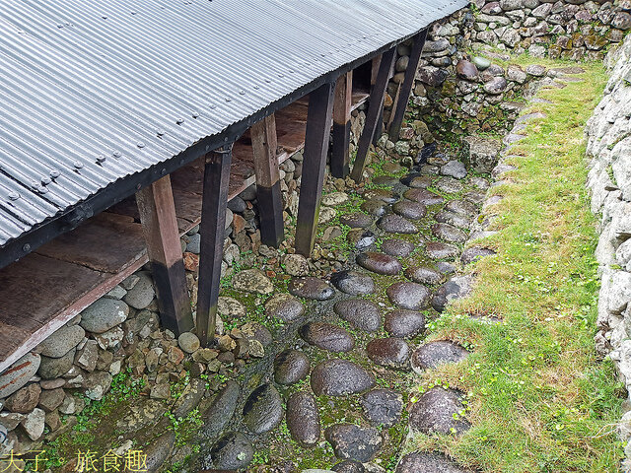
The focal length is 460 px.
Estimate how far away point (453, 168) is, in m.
4.20
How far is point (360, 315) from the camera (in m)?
2.59
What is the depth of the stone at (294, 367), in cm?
219.1
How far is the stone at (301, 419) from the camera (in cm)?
208.2
